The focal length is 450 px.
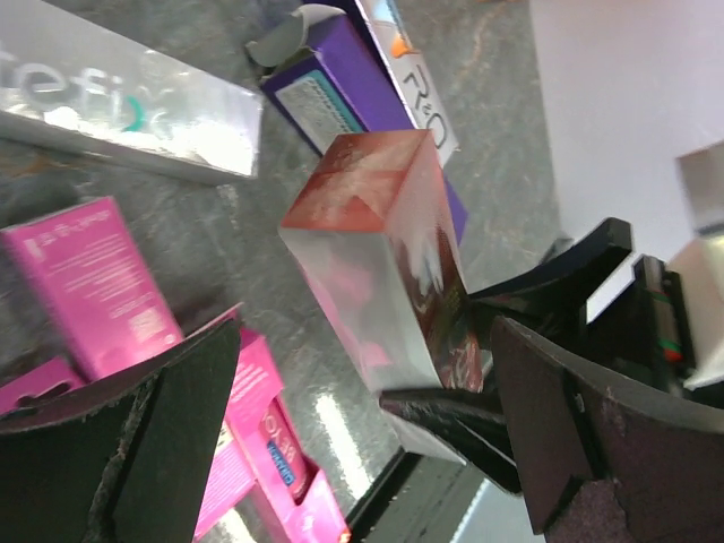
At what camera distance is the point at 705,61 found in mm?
540

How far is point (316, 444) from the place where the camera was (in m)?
0.311

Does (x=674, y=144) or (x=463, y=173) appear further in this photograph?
(x=674, y=144)

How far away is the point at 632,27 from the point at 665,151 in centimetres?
16.8

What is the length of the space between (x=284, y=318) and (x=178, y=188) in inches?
4.06

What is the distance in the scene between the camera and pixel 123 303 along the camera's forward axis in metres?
0.182

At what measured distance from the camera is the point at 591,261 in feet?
0.641

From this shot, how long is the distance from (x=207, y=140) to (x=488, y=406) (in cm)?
17.3

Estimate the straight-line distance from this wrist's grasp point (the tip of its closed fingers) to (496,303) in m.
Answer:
0.105

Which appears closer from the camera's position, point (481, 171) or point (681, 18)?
point (481, 171)

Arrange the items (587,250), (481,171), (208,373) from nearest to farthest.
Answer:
(208,373)
(587,250)
(481,171)

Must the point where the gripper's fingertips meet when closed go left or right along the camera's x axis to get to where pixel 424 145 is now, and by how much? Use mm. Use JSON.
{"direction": "right", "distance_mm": 22}

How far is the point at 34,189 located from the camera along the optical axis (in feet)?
0.606

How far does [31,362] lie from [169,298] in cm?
6.4

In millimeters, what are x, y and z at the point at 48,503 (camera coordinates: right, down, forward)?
(-47, 34, 64)

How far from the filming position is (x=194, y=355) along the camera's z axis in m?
0.113

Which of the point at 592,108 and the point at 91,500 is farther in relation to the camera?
the point at 592,108

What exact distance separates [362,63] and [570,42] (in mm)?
479

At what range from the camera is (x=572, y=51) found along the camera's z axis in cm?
60.6

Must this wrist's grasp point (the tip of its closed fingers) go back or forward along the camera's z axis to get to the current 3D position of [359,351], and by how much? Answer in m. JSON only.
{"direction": "forward", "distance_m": 0.054}

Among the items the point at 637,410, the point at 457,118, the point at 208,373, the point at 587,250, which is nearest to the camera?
the point at 637,410

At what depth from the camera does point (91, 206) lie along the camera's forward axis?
0.173m

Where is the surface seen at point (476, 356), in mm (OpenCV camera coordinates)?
(61, 47, 249)

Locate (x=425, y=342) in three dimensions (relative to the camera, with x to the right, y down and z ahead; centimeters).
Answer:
(2.3, 2.8, 17.8)

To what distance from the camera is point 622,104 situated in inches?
23.82

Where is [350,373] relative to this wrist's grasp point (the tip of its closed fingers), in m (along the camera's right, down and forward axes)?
(-0.012, 0.058, 0.187)

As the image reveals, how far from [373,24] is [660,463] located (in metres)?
0.293
